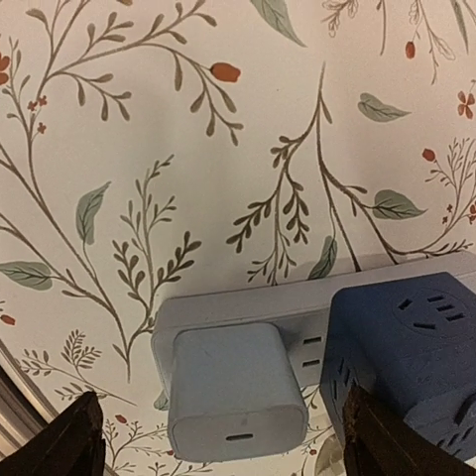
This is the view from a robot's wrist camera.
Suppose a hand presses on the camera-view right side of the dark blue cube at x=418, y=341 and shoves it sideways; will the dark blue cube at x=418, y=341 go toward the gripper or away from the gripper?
Toward the gripper
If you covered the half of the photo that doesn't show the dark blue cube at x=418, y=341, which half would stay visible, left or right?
Right
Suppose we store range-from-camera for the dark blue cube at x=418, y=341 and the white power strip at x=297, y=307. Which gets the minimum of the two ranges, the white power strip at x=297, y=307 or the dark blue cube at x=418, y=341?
The dark blue cube
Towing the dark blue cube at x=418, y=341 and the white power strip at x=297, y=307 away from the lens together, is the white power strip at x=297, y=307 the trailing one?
No
